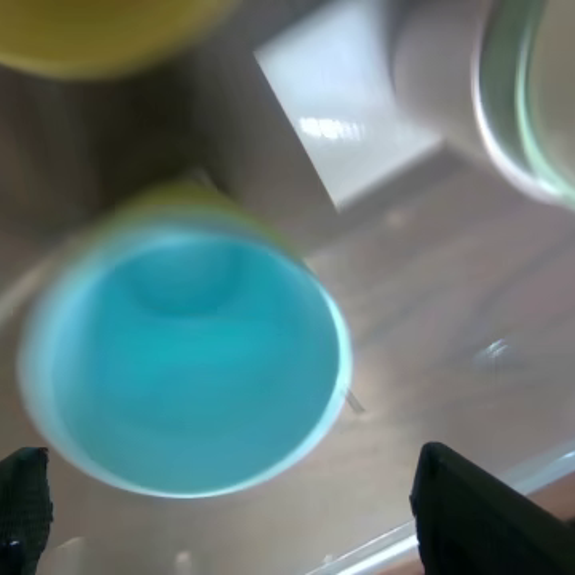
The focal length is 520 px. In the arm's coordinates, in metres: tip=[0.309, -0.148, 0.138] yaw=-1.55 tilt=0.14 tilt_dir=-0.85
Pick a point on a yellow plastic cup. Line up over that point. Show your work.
Yellow plastic cup: pixel (59, 39)
Spot straight below the gripper: (185, 255)
Gap right in the picture: about -0.036 m
Gap up in the picture: about 0.080 m
Picture right, in the arm's axes = (cos(yaw), sin(yaw)) = (cos(-1.55), sin(-1.55)) = (0.021, -1.000)
Picture up, in the arm's axes = (-sin(yaw), cos(yaw)) = (1.000, 0.021)
Move = gap right * picture right + gap up * picture up = -0.036 * (0.021, -1.000) + 0.080 * (1.000, 0.021) = (0.079, 0.038) m
New position = tip + move = (0.309, -0.148) + (0.079, 0.038) = (0.388, -0.110) m
Length of the move = sqrt(0.079^2 + 0.038^2) = 0.088 m
Lined up before moving (within 0.02 m)? 0.088 >= 0.02, so no
